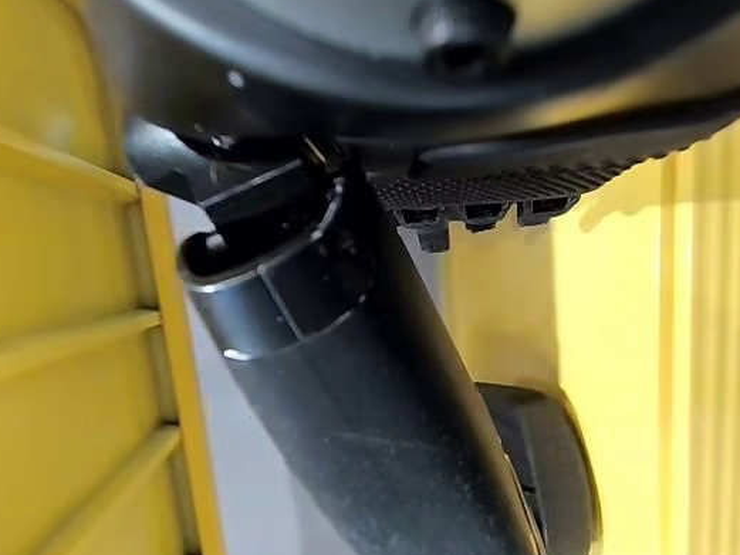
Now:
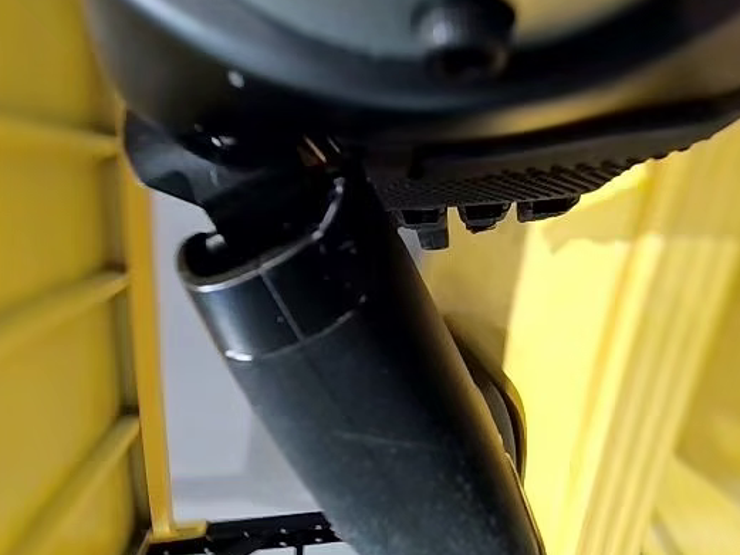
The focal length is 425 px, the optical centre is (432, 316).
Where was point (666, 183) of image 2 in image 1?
[687, 308]
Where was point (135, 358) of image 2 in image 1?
[194, 502]
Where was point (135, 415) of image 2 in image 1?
out of view
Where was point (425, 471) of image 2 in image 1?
on the gripper
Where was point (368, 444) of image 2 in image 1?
on the gripper
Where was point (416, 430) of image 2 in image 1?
on the gripper
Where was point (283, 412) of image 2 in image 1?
on the gripper
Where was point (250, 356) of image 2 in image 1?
on the gripper
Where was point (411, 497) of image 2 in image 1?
on the gripper
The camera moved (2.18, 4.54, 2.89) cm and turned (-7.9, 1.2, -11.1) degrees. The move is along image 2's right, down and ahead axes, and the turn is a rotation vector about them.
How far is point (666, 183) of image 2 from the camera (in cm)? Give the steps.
In image 1: (687, 308)
Lens distortion: small
With the camera's turn undone = (687, 308) rotated by (7.9, -1.2, 11.1) degrees = (679, 298)
Disparity in y = 298 - 183 = 115 px
Pixels from centre = 298 - 316 = -18 px
Depth = (focal length * move down - pixels from centre * move ahead) / disparity = (425 * 4.54 - (-18) * 2.89) / 115 = (1929.5 - (-52.02)) / 115 = 1981.52 / 115 = 17.2 cm
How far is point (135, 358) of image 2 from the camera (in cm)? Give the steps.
In image 1: (194, 502)
Lens distortion: small
With the camera's turn undone = (194, 502) rotated by (7.9, -1.2, 11.1) degrees = (167, 390)
Disparity in x = 167 - 135 = 32 px
Pixels from centre = 167 - 432 = -265 px
Depth = (focal length * move right - pixels from centre * move ahead) / disparity = (425 * 2.18 - (-265) * 2.89) / 32 = (926.5 - (-765.85)) / 32 = 1692.35 / 32 = 52.9 cm
